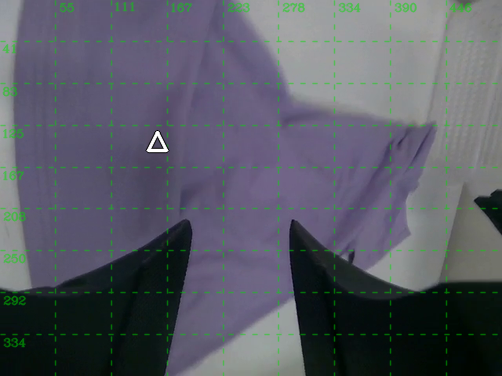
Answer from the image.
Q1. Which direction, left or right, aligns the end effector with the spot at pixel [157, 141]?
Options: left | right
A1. left

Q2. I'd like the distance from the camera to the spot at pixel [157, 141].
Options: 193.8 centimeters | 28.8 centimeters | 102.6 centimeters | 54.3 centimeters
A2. 28.8 centimeters

